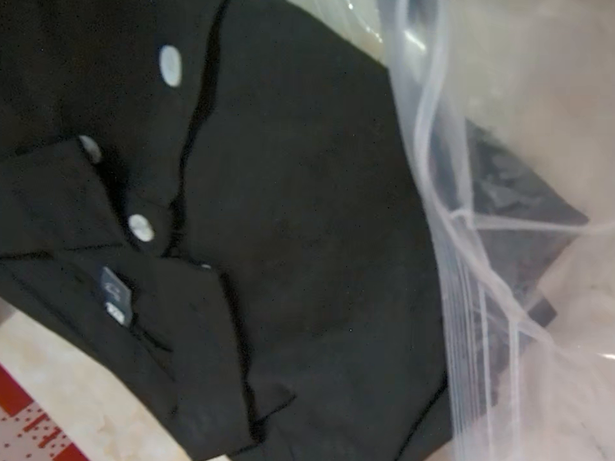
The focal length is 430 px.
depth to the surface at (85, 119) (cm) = 20.7
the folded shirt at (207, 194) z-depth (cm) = 18.6
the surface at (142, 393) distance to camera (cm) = 26.8
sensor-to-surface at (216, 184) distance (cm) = 18.2
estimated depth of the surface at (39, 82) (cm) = 21.0
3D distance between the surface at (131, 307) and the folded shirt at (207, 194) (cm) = 9.1
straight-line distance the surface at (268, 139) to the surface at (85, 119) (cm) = 8.7
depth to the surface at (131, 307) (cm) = 24.6
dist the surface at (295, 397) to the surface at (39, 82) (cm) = 16.2
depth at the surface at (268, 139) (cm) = 16.3
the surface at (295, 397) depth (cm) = 21.3
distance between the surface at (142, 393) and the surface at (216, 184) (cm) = 14.3
